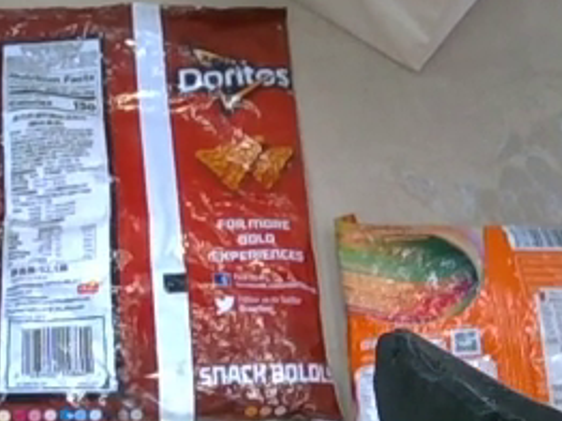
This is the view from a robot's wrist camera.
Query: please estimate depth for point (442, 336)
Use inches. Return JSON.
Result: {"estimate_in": 15.0}
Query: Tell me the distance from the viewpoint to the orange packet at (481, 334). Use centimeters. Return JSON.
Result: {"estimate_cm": 37.9}
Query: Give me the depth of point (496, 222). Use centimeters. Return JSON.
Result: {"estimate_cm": 44.2}
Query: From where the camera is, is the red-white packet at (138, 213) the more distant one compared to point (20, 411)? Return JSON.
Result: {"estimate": true}
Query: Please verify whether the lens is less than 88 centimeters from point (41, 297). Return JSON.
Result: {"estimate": true}
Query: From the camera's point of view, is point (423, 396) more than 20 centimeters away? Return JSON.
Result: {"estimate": false}
